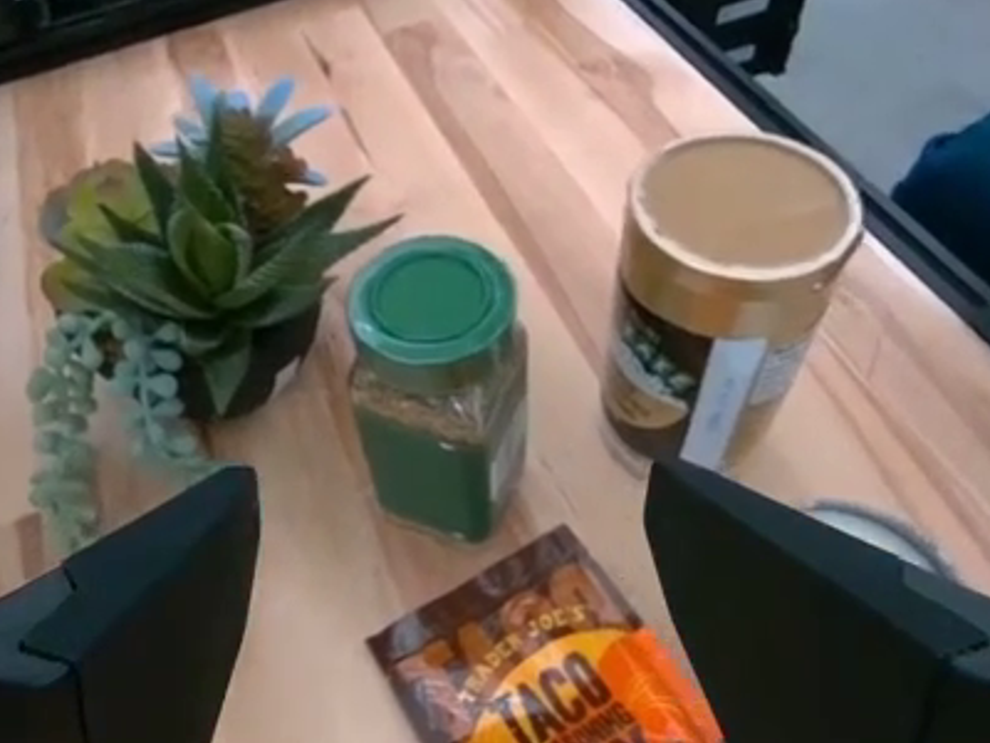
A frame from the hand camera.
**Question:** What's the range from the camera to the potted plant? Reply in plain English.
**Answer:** I'd say 24.7cm.

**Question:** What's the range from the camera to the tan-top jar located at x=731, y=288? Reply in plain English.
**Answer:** I'd say 20.3cm.

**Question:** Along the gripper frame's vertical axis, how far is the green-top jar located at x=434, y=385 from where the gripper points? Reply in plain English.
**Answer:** The up/down move of the end effector in its own frame that lines it up with the green-top jar located at x=434, y=385 is 2.3cm down.

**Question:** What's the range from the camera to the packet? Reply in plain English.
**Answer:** I'd say 24.0cm.

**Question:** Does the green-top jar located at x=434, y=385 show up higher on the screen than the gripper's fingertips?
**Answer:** Yes.

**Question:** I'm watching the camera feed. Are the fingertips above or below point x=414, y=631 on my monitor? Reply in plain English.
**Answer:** In the shot, the fingertips are above point x=414, y=631.

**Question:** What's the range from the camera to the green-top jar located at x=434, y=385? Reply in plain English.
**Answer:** I'd say 21.0cm.

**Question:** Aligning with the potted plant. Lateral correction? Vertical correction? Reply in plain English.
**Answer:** The move is 7.0cm to the left and 0.1cm up.

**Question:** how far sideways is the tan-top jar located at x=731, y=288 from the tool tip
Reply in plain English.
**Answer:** That's 7.6cm to the right.

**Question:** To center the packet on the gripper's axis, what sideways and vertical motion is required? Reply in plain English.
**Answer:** Just 4.7cm to the right and 12.3cm down.

